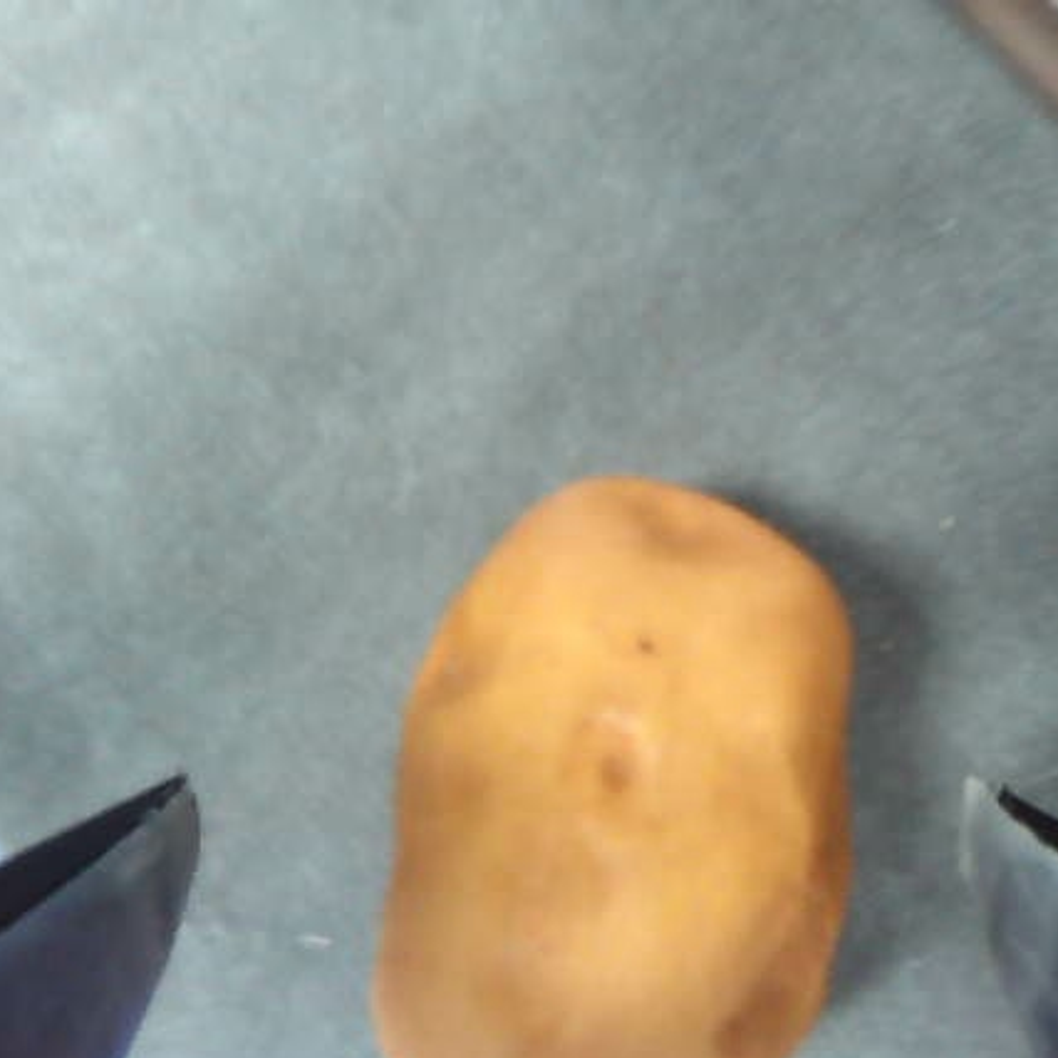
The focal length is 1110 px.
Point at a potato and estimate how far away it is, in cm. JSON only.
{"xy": [618, 903], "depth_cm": 12.6}
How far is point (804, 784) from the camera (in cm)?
13.0
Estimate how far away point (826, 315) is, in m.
0.18
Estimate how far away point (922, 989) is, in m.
0.17
